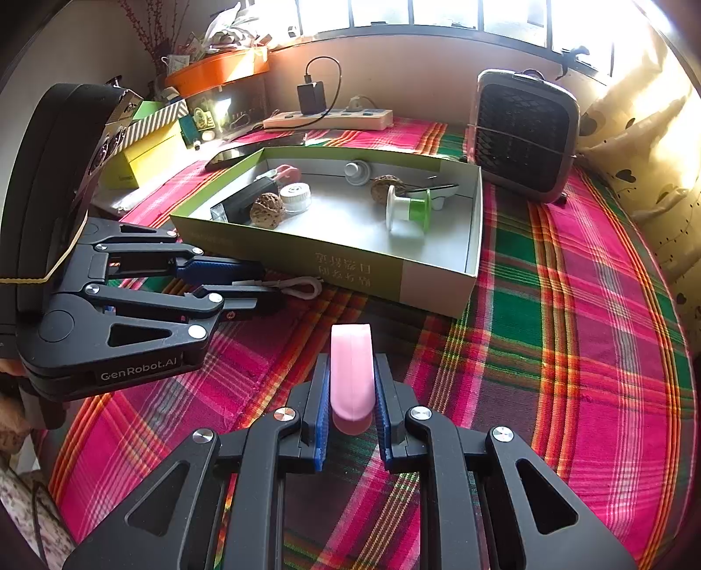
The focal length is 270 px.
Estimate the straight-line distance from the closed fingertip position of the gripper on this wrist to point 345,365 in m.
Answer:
0.024

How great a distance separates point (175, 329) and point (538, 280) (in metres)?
0.219

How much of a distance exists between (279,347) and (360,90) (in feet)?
1.945

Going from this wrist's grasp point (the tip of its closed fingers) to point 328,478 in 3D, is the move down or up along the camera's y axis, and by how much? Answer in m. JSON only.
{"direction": "down", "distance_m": 0.045}

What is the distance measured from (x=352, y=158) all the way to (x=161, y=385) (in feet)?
0.838

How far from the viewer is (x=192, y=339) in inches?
3.65

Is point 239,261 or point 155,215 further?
point 155,215

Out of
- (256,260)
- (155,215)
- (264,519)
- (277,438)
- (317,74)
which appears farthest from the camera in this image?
(317,74)

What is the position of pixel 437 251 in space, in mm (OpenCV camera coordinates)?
(63, -30, 184)

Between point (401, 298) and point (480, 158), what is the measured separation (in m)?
0.199

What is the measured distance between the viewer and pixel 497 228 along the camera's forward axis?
0.201m

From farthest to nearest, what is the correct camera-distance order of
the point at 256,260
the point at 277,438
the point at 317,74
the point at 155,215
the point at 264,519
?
the point at 317,74, the point at 155,215, the point at 256,260, the point at 277,438, the point at 264,519

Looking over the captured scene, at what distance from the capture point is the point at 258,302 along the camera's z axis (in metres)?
0.148

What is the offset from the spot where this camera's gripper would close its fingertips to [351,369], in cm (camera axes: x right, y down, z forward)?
(0.0, -0.6, -2.4)

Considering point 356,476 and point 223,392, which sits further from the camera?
point 223,392

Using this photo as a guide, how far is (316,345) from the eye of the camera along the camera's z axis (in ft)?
0.478

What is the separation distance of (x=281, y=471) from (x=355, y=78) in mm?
666

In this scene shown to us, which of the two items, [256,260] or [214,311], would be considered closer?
[214,311]

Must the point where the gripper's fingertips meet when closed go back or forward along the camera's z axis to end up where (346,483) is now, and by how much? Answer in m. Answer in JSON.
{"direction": "back", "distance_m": 0.032}

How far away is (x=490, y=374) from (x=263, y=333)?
0.130m

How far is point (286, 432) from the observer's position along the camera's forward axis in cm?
7.3

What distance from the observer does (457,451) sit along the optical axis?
0.197 feet

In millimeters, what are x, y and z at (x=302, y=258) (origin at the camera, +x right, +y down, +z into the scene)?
(-28, -22, 161)

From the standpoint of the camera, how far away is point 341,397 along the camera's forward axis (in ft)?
0.322

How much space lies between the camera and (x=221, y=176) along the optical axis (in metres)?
0.233

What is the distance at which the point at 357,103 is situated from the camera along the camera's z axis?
0.413 m

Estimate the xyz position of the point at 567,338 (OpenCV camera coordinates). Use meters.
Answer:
(0.140, 0.028, 0.129)
